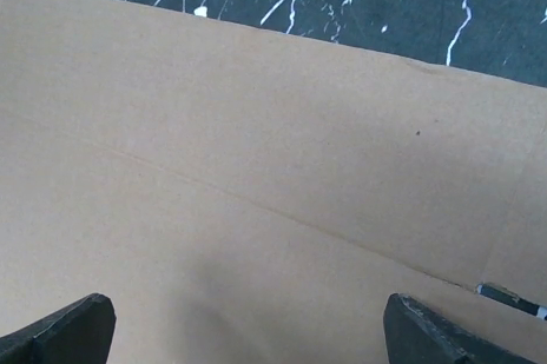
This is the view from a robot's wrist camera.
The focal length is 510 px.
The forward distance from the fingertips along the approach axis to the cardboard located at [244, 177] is 54mm.
